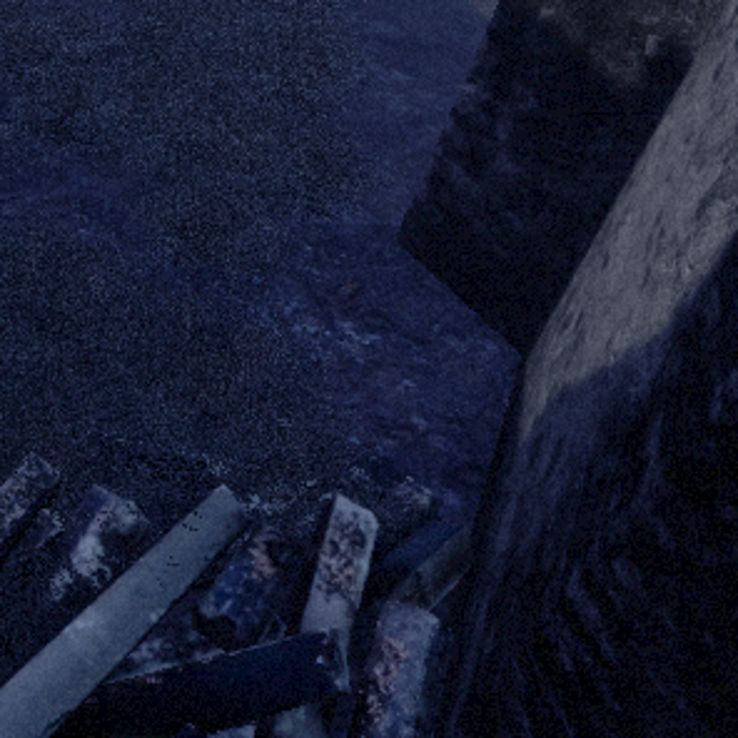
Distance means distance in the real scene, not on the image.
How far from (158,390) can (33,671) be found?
4.76 feet

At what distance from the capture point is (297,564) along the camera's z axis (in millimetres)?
3181

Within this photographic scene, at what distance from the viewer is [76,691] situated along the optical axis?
2495 millimetres

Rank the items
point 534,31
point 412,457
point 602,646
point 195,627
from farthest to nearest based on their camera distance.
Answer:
1. point 534,31
2. point 412,457
3. point 195,627
4. point 602,646

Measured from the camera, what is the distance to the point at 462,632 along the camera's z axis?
3.25 metres

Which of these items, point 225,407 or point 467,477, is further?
point 467,477

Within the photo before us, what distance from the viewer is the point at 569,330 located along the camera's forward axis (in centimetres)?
401

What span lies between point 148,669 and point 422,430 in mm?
2113

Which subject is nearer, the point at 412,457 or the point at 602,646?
the point at 602,646

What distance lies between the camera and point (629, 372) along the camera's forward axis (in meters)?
2.57

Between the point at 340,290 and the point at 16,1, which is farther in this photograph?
the point at 16,1

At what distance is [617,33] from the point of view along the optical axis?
4339 mm

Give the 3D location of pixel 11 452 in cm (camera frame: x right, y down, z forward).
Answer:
(-146, 33, 313)

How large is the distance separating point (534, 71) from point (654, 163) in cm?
129

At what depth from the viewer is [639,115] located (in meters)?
4.37

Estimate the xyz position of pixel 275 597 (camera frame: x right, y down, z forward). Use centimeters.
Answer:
(-37, 84, 307)

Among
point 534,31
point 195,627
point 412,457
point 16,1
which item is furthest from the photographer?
point 16,1

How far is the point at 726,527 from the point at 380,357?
323 cm

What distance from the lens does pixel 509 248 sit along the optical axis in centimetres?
523

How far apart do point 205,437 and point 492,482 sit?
4.87 ft

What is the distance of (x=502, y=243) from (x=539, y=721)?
136 inches

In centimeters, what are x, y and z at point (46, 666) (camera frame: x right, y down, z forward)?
(-101, 91, 246)

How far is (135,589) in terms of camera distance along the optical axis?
281cm
